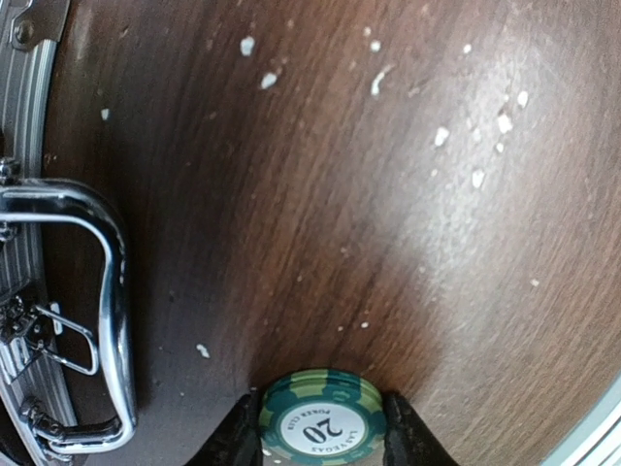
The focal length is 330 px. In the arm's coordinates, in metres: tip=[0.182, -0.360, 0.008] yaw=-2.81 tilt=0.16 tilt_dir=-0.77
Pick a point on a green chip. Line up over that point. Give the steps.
Green chip: at (320, 417)
Where the gripper would land: (322, 412)
Offset right in the picture ≈ 0.000 m
Offset up in the picture ≈ 0.006 m
Picture right, in the arm's axes = (cos(yaw), sin(yaw)) = (cos(-2.81), sin(-2.81)) = (-0.946, -0.326)
Picture up, in the arm's axes = (-sin(yaw), cos(yaw)) = (0.326, -0.946)
Move = offset right × picture right + offset up × picture up = 0.000 × (-0.946, -0.326) + 0.006 × (0.326, -0.946) = (0.002, -0.006) m
Goal = tip + move = (0.182, -0.360) + (0.002, -0.006) = (0.184, -0.366) m
Distance to move = √(0.002² + (-0.006)²) = 0.006 m
Lined up before the move (within 0.02 m)? 0.006 < 0.02, so yes
